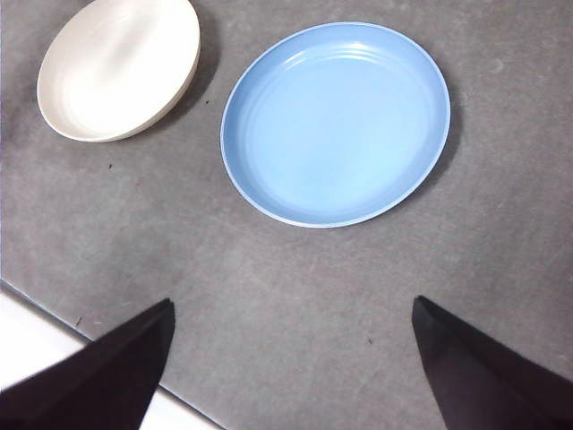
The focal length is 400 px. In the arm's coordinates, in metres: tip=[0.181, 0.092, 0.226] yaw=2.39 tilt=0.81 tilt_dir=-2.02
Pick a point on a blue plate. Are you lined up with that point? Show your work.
Blue plate: at (337, 120)
Spot straight below the gripper: (374, 355)
Gap right in the picture ≈ -0.018 m
Gap up in the picture ≈ 0.202 m
Picture right, in the arm's axes = (cos(yaw), sin(yaw)) = (cos(2.39), sin(2.39)) = (-0.731, 0.683)
Picture up, in the arm's axes = (-sin(yaw), cos(yaw)) = (-0.683, -0.731)
Move = gap right · picture right + gap up · picture up = -0.018 · (-0.731, 0.683) + 0.202 · (-0.683, -0.731) = (-0.125, -0.160) m
Goal = tip + move = (0.181, 0.092) + (-0.125, -0.160) = (0.056, -0.068) m
Distance to move = √((-0.125)² + (-0.160)²) = 0.203 m
Lined up (within 0.02 m)? 0.203 ≥ 0.02, so no
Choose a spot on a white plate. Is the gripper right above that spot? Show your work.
White plate: at (116, 67)
Spot straight below the gripper: (374, 355)
Gap right in the picture ≈ -0.265 m
Gap up in the picture ≈ 0.310 m
Picture right, in the arm's axes = (cos(yaw), sin(yaw)) = (cos(2.39), sin(2.39)) = (-0.731, 0.683)
Picture up, in the arm's axes = (-sin(yaw), cos(yaw)) = (-0.683, -0.731)
Move = gap right · picture right + gap up · picture up = -0.265 · (-0.731, 0.683) + 0.310 · (-0.683, -0.731) = (-0.018, -0.408) m
Goal = tip + move = (0.181, 0.092) + (-0.018, -0.408) = (0.163, -0.316) m
Distance to move = √((-0.018)² + (-0.408)²) = 0.408 m
Lined up (within 0.02 m)? 0.408 ≥ 0.02, so no
